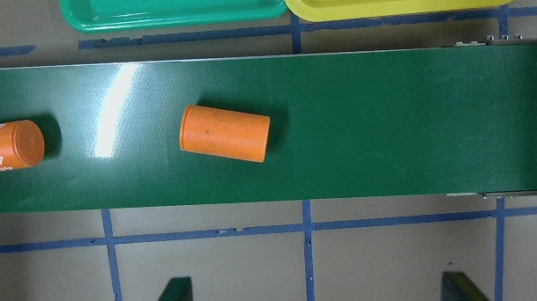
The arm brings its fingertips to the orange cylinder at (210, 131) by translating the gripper 8 cm to the left, 4 cm up and 23 cm forward.
